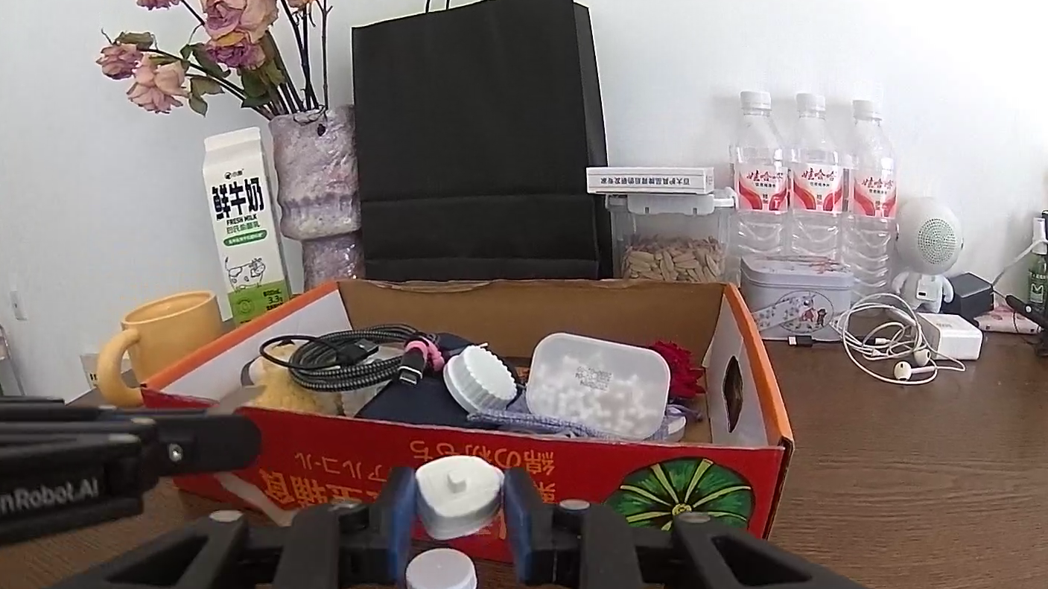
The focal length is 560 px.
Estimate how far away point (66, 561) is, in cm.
23.8
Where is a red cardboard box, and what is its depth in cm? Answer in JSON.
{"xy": [728, 468], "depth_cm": 17.7}
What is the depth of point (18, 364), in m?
1.361
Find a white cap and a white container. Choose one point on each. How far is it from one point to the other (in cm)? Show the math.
White cap: pixel (439, 579), depth: about 21.6 cm
White container: pixel (613, 388), depth: about 23.7 cm
Offset across the image: about 10.9 cm
Depth offset = 23.7 - 21.6 = 2.1 cm
Distance = sqrt(offset across the image^2 + depth offset^2) = sqrt(10.9^2 + 2.1^2) = 11.1 cm
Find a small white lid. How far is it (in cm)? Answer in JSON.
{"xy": [749, 98], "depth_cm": 45.7}
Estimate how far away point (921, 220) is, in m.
0.398
